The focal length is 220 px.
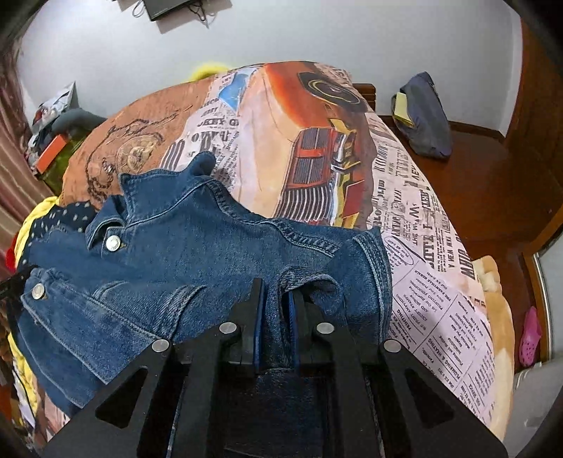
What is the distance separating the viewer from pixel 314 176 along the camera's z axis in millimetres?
253

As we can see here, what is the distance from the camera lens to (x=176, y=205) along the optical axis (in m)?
0.183

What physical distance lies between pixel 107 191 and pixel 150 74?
1038 millimetres

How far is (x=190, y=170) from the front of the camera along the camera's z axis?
0.710 ft

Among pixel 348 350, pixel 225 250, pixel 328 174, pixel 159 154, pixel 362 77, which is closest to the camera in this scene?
pixel 348 350

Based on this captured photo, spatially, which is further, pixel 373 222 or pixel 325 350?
pixel 373 222

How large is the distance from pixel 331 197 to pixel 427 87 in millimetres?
1126

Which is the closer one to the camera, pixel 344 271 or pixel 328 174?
pixel 344 271

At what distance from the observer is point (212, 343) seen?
0.212 ft

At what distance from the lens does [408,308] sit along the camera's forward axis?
127mm

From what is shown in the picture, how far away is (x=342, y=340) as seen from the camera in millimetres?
67

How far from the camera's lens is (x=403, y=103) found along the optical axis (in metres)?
0.875

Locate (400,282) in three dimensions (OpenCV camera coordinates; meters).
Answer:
(0.090, 0.040, 0.144)

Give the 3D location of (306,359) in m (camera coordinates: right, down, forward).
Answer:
(0.008, 0.043, 0.062)

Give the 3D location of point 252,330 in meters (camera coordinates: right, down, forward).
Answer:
(-0.011, 0.038, 0.075)

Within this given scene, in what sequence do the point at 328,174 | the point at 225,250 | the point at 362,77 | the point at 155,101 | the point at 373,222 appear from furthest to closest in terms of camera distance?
the point at 362,77
the point at 155,101
the point at 328,174
the point at 373,222
the point at 225,250

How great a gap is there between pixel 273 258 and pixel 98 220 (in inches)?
7.82

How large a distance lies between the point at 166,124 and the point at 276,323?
1.535ft

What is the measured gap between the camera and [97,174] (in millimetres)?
341

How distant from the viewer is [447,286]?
130mm

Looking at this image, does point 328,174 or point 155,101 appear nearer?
point 328,174

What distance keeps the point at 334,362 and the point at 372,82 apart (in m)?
1.335

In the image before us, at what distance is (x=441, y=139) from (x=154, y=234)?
126.4 centimetres
